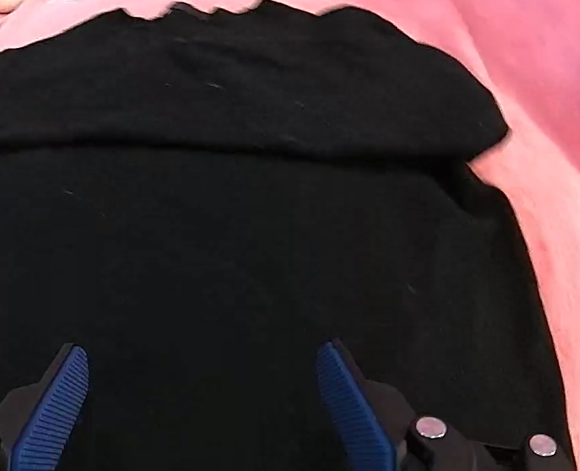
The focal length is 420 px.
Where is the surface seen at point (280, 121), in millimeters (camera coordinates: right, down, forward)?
(-4, -60, 214)

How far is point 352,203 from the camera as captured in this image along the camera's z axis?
0.184 meters

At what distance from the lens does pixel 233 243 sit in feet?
0.548

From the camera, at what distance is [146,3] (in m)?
0.394

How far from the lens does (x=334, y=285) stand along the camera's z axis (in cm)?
15.9

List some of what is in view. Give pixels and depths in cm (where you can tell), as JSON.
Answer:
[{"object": "black garment", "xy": [175, 229], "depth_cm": 17.0}, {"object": "pink blanket", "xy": [573, 149]}]

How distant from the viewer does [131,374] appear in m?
0.131

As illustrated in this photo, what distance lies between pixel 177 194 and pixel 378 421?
0.443ft

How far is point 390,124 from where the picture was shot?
220 millimetres

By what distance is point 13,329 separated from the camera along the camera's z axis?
5.37 inches

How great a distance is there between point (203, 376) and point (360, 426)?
0.215 feet

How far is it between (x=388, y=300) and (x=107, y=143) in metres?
0.160

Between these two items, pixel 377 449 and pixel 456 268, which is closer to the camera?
pixel 377 449

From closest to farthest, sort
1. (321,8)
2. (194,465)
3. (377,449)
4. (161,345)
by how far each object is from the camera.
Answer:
(377,449) → (194,465) → (161,345) → (321,8)

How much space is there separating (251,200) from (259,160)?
0.026m

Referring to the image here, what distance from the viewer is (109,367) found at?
0.434ft

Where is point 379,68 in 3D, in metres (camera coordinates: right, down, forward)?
(0.063, -0.109, 0.258)

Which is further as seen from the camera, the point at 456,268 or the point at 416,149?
the point at 416,149
